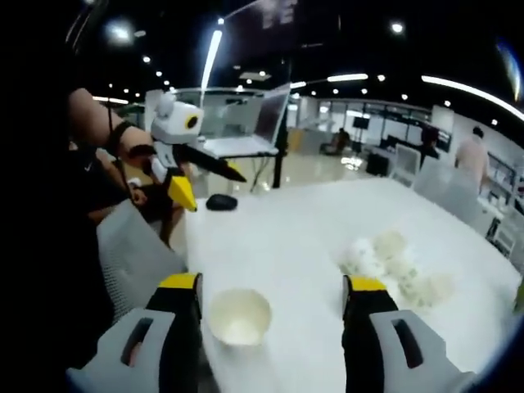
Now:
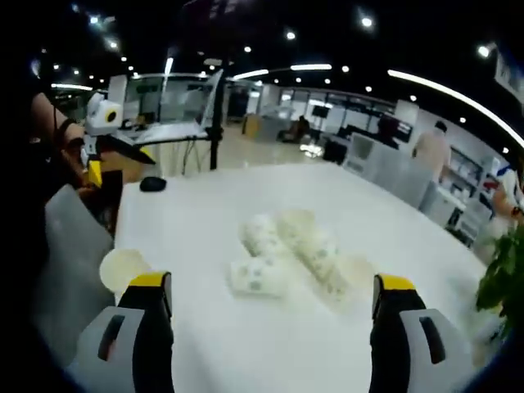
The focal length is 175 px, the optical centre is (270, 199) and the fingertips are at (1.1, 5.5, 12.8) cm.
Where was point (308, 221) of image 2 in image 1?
[400, 243]
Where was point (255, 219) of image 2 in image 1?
[356, 243]
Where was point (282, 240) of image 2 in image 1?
[381, 262]
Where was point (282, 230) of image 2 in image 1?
[381, 253]
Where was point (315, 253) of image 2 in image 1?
[407, 273]
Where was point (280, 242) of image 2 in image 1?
[381, 265]
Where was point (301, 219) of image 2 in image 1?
[395, 240]
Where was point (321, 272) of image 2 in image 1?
[410, 290]
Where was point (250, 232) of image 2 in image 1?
[354, 256]
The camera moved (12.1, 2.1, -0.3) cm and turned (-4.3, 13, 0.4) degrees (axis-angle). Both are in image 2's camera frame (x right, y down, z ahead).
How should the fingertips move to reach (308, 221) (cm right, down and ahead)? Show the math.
Same point in image 1: (400, 243)
Lens distortion: too large to triangulate
Depth by eye ~ 32.8 cm
Right of the camera ~ 7.3 cm
Down from the camera ~ 4.2 cm
From the fingertips = (right, down, depth) - fingertips = (7.3, 4.2, 32.8) - (1.1, 5.5, 12.8) = (6.2, -1.3, 20.0) cm
Would closing now pinch that exact spot? no
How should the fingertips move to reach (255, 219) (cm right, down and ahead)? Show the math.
Same point in image 1: (356, 243)
Lens distortion: too large to triangulate
Depth by eye ~ 32.9 cm
Right of the camera = (x - centre x) * depth / focal length = (255 - 270) * 32.9 / 175 = -2.8 cm
Down from the camera = (y - centre y) * depth / focal length = (219 - 199) * 32.9 / 175 = 3.8 cm
From the fingertips = (right, down, depth) - fingertips = (-2.8, 3.8, 32.9) - (1.1, 5.5, 12.8) = (-3.9, -1.7, 20.1) cm
Would closing now pinch that exact spot? no
